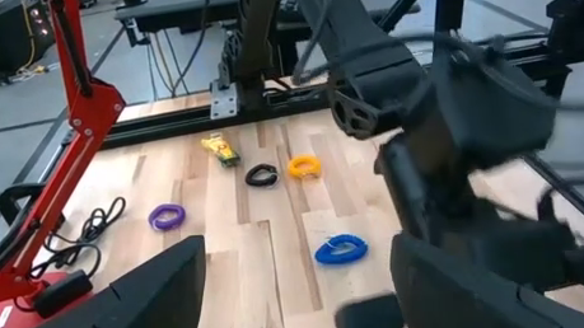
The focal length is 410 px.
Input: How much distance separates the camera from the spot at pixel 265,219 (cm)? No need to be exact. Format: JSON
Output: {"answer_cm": 56}
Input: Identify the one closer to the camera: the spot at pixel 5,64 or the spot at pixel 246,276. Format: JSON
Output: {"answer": "spot at pixel 246,276"}
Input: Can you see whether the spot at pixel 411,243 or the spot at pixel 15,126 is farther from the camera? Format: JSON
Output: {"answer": "spot at pixel 15,126"}
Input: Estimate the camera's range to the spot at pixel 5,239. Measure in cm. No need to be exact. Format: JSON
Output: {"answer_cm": 39}
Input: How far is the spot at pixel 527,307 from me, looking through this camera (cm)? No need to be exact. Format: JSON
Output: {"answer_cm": 7}
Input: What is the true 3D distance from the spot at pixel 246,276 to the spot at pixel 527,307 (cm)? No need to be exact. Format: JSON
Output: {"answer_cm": 43}
